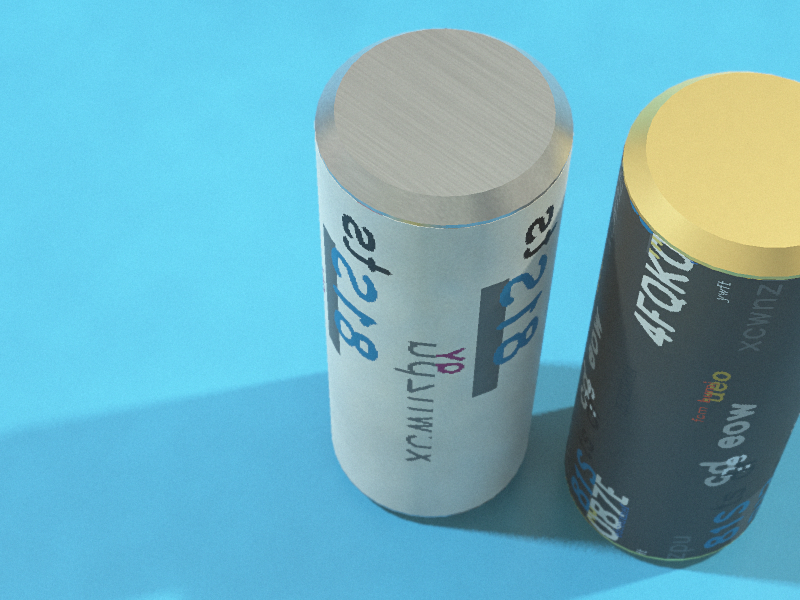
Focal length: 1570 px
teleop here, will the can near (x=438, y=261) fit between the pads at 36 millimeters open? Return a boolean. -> False
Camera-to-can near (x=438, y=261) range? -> Its depth is about 317 millimeters.
